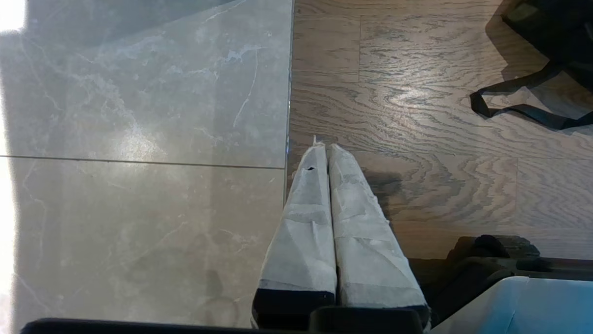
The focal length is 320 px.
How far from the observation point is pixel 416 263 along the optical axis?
1.962ft

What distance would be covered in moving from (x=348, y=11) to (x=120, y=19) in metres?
0.445

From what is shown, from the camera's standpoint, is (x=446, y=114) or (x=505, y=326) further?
(x=446, y=114)

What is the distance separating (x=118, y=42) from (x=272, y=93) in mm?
319

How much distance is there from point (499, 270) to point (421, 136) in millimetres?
298

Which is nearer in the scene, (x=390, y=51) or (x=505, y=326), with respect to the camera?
(x=505, y=326)

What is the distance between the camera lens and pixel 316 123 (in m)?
0.604

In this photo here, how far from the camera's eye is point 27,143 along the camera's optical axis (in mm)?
627

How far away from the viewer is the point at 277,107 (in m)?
0.605

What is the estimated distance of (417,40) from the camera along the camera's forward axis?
596mm

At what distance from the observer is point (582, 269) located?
36.7cm

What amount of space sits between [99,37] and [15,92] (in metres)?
0.204

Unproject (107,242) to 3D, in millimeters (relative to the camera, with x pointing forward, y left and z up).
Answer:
(615, 370, -148)

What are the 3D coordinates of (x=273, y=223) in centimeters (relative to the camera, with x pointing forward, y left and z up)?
(60.2, 4.2, -10.9)

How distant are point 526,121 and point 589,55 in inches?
5.15

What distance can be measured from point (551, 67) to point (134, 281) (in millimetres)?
895

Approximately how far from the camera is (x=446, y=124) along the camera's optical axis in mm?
594

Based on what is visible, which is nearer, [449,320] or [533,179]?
[449,320]

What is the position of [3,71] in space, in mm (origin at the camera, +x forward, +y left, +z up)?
(630, 585, 190)

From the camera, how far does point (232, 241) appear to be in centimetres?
60.1

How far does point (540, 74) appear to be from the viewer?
0.584 meters
